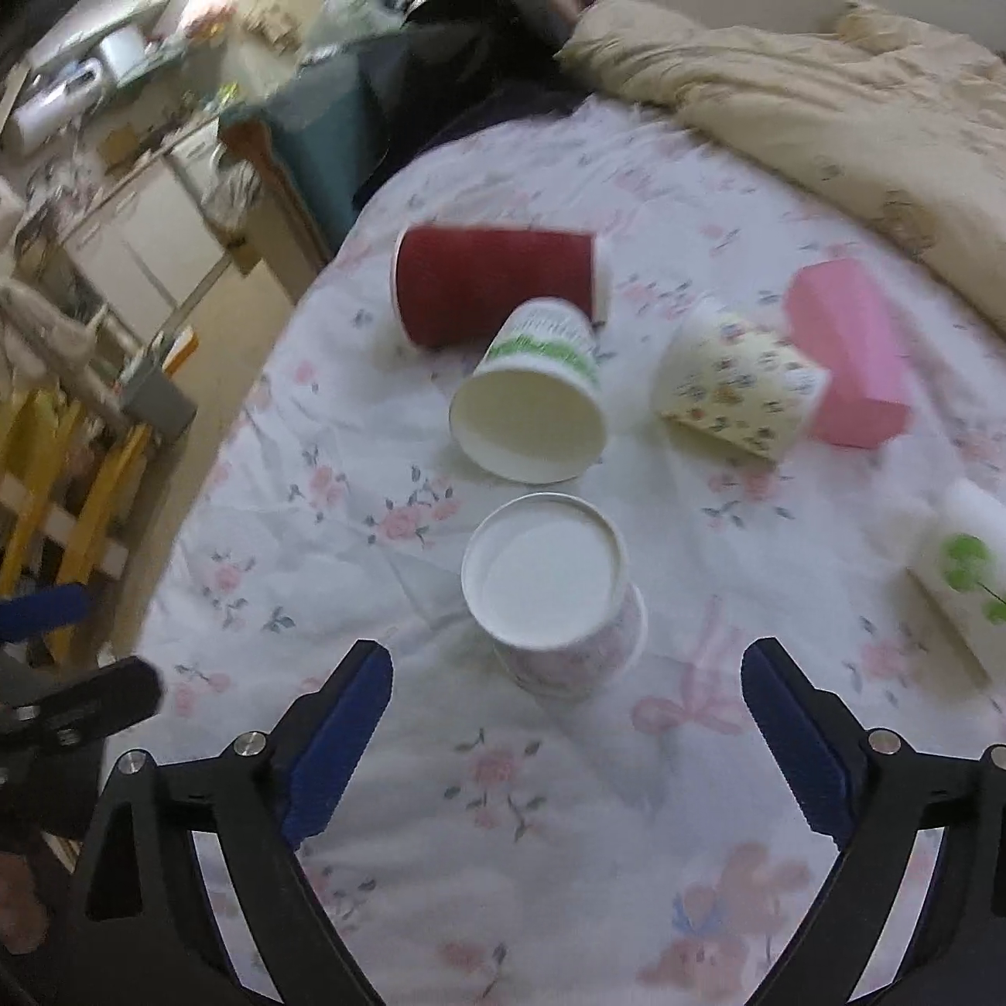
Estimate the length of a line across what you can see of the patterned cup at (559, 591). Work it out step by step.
Actual size ≈ 5.1 cm
Edge pixels: (490, 637), (625, 548)
Size in the image = √((625 − 490)² + (637 − 548)²) = 162 px
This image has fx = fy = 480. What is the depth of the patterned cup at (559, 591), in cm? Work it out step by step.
Depth = focal length × actual size ÷ size in the image = 480 × 5.1 ÷ 162 = 15.1 cm
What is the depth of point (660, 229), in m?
0.336
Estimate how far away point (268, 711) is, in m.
0.199
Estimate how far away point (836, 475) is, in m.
0.218
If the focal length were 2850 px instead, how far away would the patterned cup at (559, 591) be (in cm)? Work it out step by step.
Depth = focal length × actual size ÷ size in the image = 2850 × 5.1 ÷ 162 = 89.7 cm
